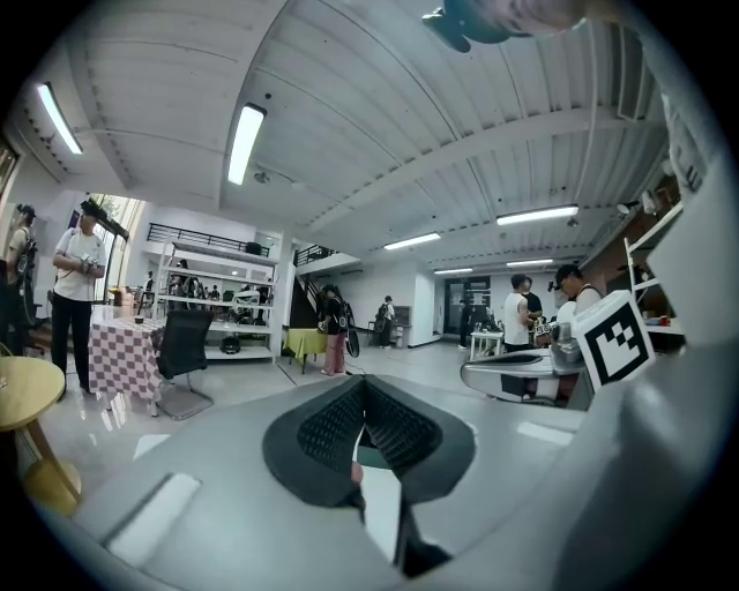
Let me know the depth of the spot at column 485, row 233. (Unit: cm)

311

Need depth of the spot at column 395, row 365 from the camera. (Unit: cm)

358

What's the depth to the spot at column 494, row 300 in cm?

526

